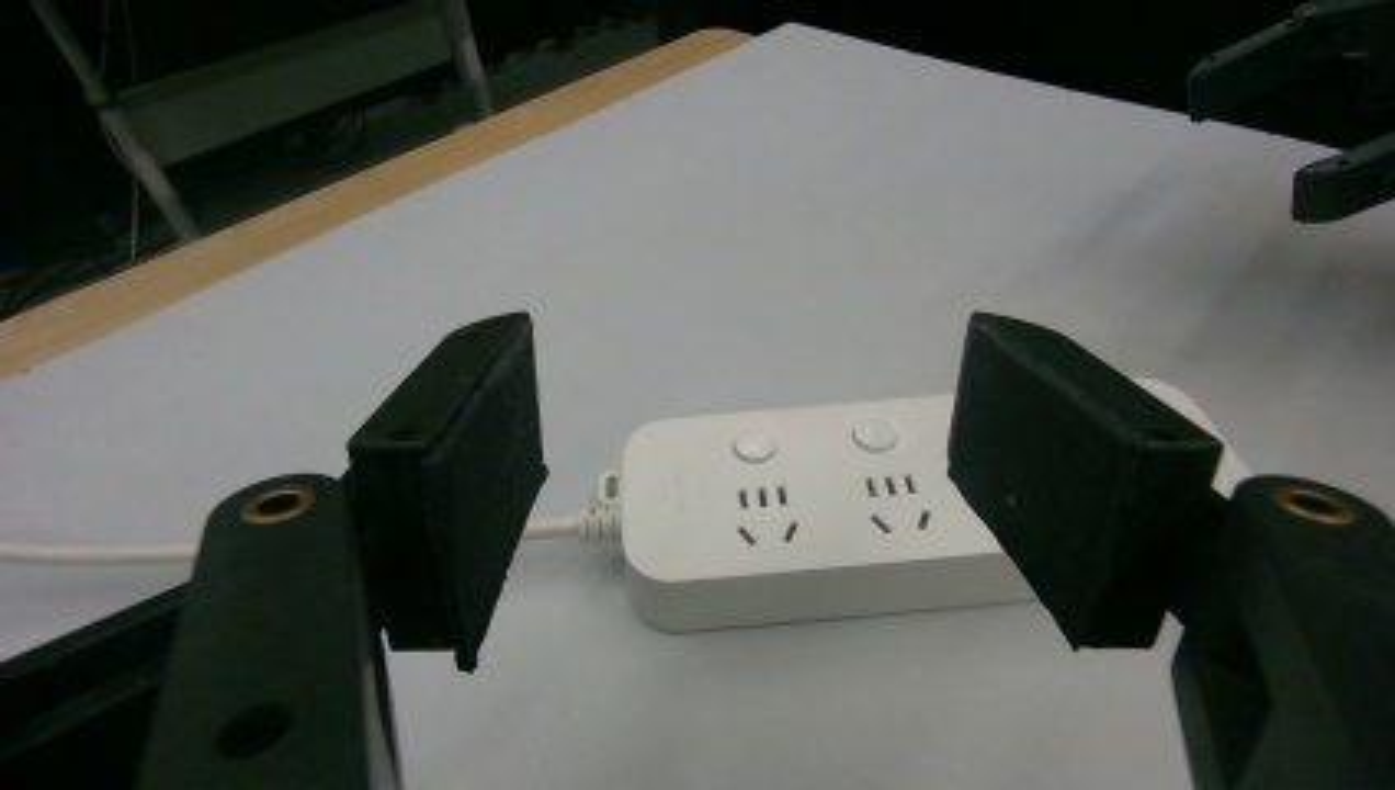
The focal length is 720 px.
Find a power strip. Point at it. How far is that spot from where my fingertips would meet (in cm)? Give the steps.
Where the fingertips would meet: pixel (761, 408), depth ~ 11.2 cm
Power strip: pixel (801, 518), depth ~ 22.8 cm
Forward = object depth - fingertip depth = 22.8 - 11.2 = 11.6 cm
Right of the fingertips ~ 2.3 cm
Down from the fingertips ~ 3.7 cm
Distance = sqrt(forward**2 + right**2 + down**2) = sqrt(11.6**2 + 2.3**2 + 3.7**2) = 12.4 cm
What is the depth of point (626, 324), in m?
0.352
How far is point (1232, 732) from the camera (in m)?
0.068
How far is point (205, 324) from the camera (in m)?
0.373
